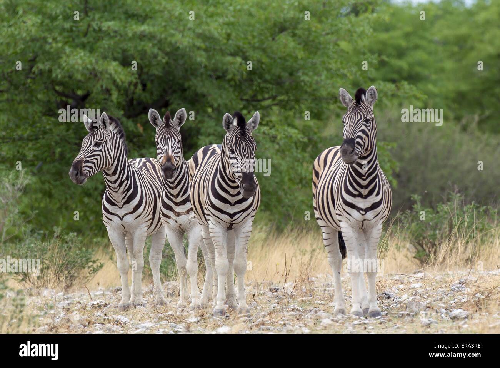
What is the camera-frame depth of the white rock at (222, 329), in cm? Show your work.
Edges: (216, 330), (231, 329)
Actual size across the view ≈ 15.7 cm
Size in pixels = √((231 - 216)² + (330 - 329)²) = 15 px
Focal length ≈ 1210 px
Distance from the camera = focal length × actual size / size in pixels = 1210 × 15.7 / 15 = 1266.5 cm
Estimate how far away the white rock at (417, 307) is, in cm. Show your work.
Edges: (406, 307), (426, 307)
Actual size across the view ≈ 24.5 cm
Size in pixels = 426 - 406 = 20 px
Distance from the camera = focal length × actual size / size in pixels = 1210 × 24.5 / 20 = 1482.2 cm
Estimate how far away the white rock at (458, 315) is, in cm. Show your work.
Edges: (448, 315), (468, 313)
Actual size across the view ≈ 22.1 cm
Size in pixels = √((468 - 448)² + (315 - 313)²) = 20 px
Distance from the camera = focal length × actual size / size in pixels = 1210 × 22.1 / 20 = 1337.0 cm
